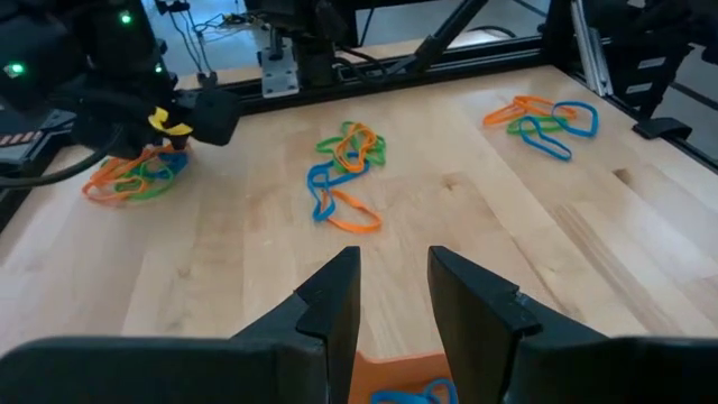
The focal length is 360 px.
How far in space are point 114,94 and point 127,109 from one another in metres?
0.014

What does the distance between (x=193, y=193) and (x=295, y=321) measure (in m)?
0.377

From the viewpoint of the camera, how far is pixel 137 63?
1.015ft

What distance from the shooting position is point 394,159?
41.2 centimetres

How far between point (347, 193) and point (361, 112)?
160 millimetres

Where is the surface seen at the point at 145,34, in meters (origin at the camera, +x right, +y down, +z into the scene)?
(-0.184, -0.145, 0.305)

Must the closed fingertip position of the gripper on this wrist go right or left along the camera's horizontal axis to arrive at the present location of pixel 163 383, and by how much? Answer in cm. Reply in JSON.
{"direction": "left", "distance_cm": 3.0}

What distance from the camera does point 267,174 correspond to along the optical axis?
410 millimetres

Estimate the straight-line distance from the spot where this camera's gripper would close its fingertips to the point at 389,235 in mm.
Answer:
223

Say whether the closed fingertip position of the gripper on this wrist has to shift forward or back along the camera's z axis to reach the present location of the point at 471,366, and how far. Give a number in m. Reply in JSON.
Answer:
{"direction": "back", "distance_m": 0.034}

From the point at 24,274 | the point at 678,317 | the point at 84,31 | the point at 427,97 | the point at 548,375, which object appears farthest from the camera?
the point at 427,97

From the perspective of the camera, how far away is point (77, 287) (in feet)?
1.030

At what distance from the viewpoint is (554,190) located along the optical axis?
0.358 m

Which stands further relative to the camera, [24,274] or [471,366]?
[24,274]

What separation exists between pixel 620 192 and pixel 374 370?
302 mm

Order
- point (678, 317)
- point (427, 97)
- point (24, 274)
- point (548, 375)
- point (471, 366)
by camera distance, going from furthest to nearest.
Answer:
point (427, 97) → point (24, 274) → point (678, 317) → point (471, 366) → point (548, 375)

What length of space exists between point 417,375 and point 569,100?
430 millimetres

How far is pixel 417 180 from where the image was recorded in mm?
385

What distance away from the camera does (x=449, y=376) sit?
223 millimetres

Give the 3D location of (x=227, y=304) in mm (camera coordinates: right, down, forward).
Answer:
(-108, 80, 291)

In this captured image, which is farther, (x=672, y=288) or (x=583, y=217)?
(x=583, y=217)

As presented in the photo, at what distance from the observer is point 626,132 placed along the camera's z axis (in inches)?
16.45

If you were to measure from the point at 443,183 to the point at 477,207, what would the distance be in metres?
0.045

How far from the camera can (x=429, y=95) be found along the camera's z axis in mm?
510

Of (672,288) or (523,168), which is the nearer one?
(672,288)

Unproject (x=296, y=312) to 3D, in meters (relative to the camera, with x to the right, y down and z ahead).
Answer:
(-0.012, 0.019, 0.065)

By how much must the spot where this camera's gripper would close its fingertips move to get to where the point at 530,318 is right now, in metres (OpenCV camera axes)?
(0.020, 0.001, -0.045)
